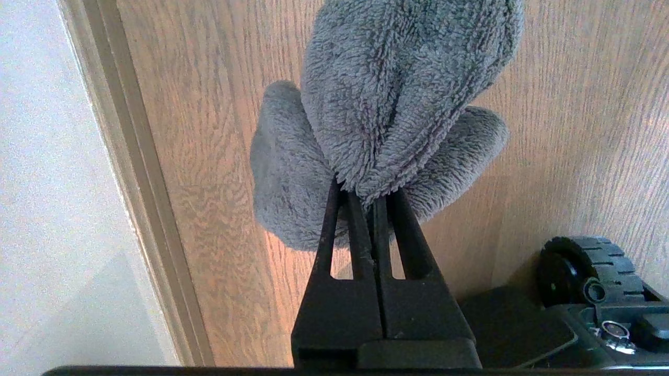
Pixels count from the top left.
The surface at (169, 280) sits 49.6 centimetres from the camera.
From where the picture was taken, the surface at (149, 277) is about 46.9 centimetres away.
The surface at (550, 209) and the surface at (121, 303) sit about 59.9 centimetres from each other.
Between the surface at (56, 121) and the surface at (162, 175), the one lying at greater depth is the surface at (162, 175).
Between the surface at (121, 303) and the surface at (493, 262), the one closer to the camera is the surface at (121, 303).
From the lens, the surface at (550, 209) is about 48.8 centimetres away.
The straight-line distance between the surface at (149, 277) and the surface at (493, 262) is 50.1 centimetres.
